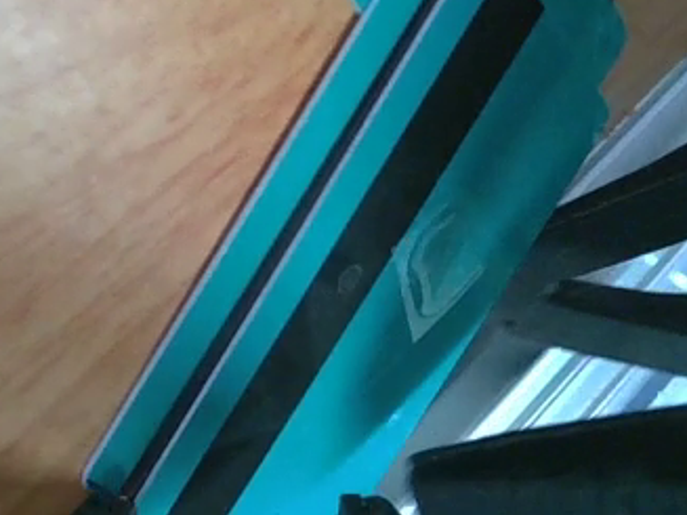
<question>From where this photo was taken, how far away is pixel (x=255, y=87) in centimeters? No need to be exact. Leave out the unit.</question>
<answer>8</answer>
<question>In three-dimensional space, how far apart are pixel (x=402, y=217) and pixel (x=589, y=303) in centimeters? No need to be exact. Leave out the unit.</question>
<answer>6</answer>
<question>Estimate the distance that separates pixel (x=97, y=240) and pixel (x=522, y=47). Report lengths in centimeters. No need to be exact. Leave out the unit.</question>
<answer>6</answer>
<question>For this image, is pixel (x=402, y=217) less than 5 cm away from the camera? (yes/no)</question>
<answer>No.</answer>
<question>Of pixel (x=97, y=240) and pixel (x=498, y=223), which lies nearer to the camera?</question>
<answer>pixel (x=97, y=240)</answer>
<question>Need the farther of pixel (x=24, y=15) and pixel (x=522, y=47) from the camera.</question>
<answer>pixel (x=522, y=47)</answer>
